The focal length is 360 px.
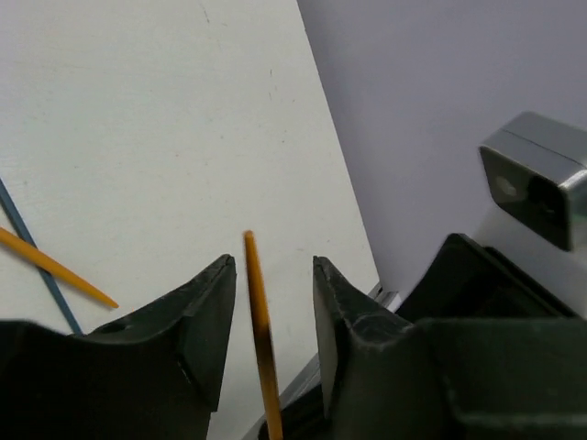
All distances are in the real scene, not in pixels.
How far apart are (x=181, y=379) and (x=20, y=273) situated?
0.755ft

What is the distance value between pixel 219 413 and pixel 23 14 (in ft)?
1.26

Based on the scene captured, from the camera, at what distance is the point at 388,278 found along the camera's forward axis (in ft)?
2.53

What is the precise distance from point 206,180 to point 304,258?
0.20 m

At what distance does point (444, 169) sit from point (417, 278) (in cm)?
22.6

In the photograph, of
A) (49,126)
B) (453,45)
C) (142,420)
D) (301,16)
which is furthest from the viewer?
(301,16)

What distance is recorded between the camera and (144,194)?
33.2cm

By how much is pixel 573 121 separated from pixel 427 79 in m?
0.23

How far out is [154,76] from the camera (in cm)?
36.6

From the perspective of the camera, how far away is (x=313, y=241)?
0.55 meters

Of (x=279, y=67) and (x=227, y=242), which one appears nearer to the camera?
(x=227, y=242)

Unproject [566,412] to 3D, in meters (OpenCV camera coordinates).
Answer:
(0.023, 0.016, 0.030)

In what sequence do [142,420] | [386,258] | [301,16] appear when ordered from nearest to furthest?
[142,420], [301,16], [386,258]

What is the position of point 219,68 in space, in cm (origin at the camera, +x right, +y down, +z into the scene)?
(-8.4, -19.6, 45.2)

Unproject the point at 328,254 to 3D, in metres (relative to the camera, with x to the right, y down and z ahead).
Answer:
(0.068, 0.050, 0.583)

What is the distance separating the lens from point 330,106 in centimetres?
74.3

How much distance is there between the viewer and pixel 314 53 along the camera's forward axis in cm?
73.4

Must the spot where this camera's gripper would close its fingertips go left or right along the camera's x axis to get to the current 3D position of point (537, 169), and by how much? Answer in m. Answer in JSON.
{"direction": "right", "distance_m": 0.094}

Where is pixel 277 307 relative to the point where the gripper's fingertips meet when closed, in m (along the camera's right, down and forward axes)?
(-0.006, 0.090, 0.306)

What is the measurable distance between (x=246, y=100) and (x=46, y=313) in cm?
34.5

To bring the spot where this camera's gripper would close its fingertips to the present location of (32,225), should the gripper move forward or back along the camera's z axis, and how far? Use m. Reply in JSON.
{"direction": "forward", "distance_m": 0.104}

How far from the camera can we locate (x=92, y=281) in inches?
11.01

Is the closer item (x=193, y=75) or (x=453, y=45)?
(x=193, y=75)

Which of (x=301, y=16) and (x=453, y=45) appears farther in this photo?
(x=301, y=16)

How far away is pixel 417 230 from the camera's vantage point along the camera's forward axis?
0.71 m

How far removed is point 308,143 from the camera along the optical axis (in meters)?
0.60

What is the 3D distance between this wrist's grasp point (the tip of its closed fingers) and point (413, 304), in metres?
0.07
